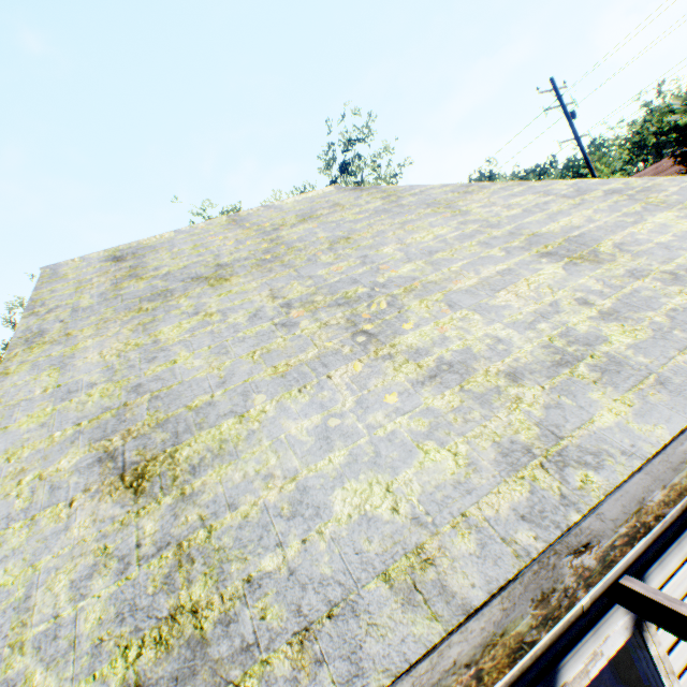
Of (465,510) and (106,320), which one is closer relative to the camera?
(465,510)

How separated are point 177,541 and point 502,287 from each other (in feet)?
11.2

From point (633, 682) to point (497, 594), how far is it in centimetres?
195

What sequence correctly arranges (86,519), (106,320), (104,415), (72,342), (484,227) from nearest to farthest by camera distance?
(86,519), (104,415), (72,342), (106,320), (484,227)

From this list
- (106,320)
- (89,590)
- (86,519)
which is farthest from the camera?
(106,320)

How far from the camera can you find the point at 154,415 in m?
2.67

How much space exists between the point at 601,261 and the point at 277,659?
14.1 feet

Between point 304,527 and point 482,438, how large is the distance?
118 centimetres

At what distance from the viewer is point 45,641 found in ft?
5.23

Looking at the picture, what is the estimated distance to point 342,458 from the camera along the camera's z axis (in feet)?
7.06

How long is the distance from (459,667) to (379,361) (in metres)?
1.85

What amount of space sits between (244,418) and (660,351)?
3.09 m

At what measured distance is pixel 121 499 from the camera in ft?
6.97

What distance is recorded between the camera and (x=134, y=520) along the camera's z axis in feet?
6.59

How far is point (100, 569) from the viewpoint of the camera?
5.95 ft

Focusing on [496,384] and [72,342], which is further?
[72,342]

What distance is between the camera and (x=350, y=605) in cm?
155

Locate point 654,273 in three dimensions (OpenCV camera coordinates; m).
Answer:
(3.01, -0.68, 3.32)

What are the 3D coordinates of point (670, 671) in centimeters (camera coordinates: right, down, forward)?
(198, 199, 209)

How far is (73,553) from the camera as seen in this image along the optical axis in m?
1.90

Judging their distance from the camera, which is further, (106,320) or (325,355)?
(106,320)

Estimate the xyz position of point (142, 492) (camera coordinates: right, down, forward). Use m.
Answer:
(-1.26, 0.93, 2.15)

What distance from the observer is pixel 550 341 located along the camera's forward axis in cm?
275
